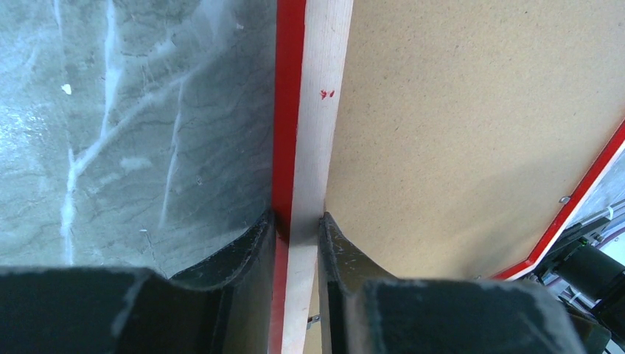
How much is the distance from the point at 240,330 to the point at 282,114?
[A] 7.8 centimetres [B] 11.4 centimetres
A

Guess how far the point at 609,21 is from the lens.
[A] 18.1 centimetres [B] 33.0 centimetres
A

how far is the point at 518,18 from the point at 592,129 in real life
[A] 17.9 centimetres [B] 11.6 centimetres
A

